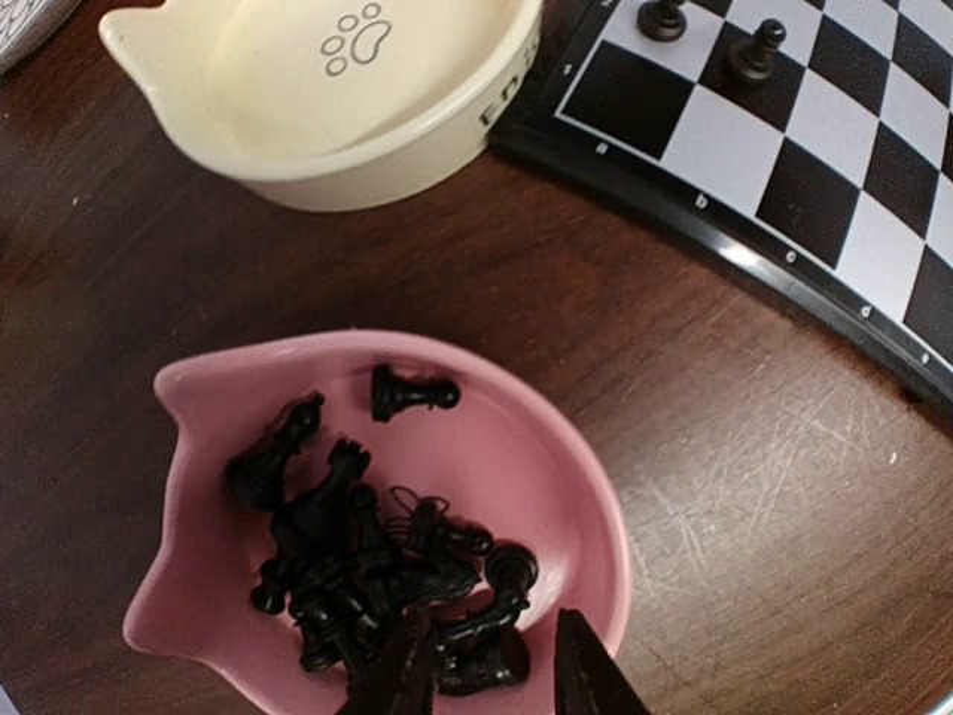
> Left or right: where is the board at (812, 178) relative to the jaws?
Right
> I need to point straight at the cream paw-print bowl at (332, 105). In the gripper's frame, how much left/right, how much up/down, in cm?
Left by 5.3 cm, then up by 10.7 cm
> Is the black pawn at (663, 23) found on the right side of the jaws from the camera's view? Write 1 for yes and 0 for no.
1
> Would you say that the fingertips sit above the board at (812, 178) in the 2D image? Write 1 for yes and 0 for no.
0
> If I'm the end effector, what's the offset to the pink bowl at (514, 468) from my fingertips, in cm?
Right by 0.5 cm, then up by 0.4 cm, then forward by 5.4 cm
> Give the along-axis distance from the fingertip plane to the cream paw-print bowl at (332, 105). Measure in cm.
9.9 cm
